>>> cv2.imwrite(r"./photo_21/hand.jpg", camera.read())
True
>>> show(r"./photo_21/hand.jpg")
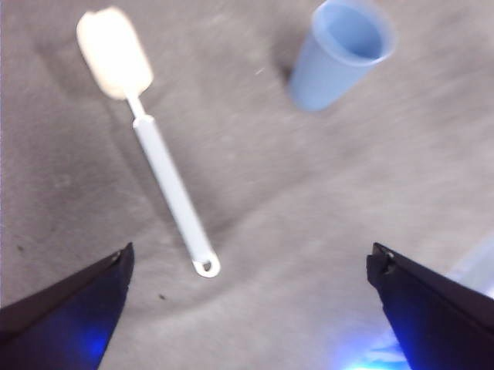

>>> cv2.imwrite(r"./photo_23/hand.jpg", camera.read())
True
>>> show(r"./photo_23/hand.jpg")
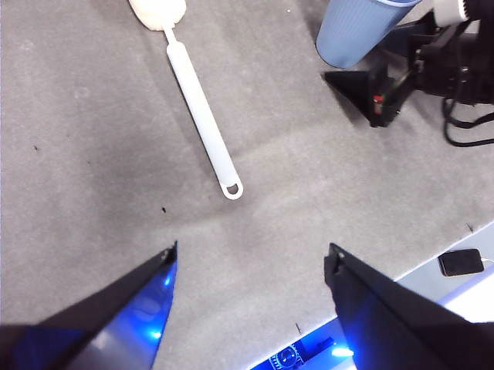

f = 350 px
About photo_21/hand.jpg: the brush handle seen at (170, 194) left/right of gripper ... left
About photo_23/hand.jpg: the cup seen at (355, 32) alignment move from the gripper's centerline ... 0.11m right / 0.09m up
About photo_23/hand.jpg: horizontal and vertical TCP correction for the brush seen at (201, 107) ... 0.05m left / 0.02m up
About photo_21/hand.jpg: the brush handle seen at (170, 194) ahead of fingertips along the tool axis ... 0.19m
